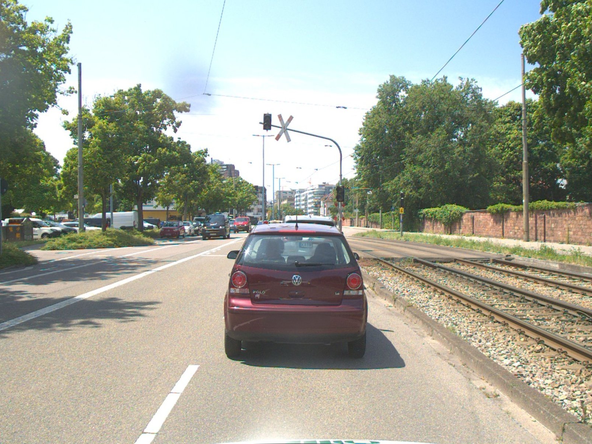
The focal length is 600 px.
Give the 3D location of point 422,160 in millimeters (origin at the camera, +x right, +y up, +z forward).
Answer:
(14611, 6767, 68855)

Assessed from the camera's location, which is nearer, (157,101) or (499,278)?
(499,278)

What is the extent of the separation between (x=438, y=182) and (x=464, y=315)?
5833cm

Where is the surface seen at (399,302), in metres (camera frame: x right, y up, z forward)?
(1.92, -1.42, 11.02)

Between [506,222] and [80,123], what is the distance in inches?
1125

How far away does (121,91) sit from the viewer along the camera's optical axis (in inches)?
1921

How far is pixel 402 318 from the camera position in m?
9.82

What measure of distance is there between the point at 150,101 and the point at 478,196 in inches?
1622

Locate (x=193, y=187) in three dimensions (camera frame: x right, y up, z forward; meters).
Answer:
(-11.99, 3.80, 69.90)

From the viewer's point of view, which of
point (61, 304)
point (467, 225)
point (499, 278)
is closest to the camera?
point (61, 304)

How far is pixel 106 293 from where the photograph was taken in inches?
479

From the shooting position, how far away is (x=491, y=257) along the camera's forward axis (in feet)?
76.2

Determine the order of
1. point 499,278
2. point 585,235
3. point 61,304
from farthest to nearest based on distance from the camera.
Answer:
point 585,235 > point 499,278 > point 61,304

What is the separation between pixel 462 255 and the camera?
24.4m

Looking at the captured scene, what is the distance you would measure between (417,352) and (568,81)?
829 inches

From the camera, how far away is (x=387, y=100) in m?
71.5

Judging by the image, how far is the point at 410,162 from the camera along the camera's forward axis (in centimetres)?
6967

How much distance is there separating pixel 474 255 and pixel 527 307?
13659mm

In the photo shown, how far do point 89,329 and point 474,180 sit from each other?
64.1 metres

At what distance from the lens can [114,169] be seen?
38.7 metres

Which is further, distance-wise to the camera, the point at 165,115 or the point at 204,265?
the point at 165,115

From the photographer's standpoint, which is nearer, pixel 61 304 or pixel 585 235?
pixel 61 304

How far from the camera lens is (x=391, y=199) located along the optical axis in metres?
71.4
